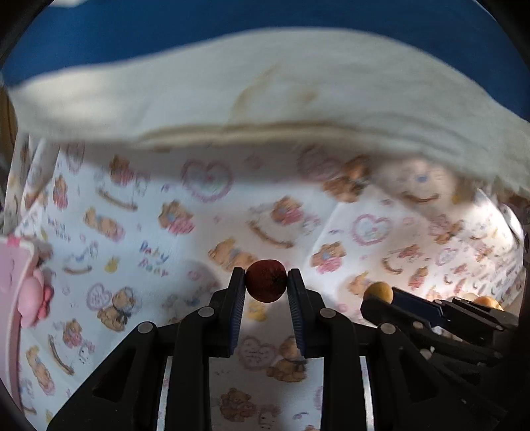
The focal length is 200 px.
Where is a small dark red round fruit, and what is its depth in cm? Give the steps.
Location: (265, 280)
Opposite edges: (265, 259), (265, 303)
Size in pixels = 303 - 259 = 44 px
Physical size ≈ 2.7 cm
Distance = focal length · physical size / size in pixels = 200 · 2.7 / 44 = 12.3 cm
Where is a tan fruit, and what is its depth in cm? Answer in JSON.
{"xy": [379, 291], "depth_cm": 12.6}
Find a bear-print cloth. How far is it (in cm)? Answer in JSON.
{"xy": [165, 238], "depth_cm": 15.9}
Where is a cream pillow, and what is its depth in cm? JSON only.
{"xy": [265, 89], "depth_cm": 5.3}
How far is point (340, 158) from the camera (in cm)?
11.9
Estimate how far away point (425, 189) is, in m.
0.12
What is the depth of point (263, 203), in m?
0.14
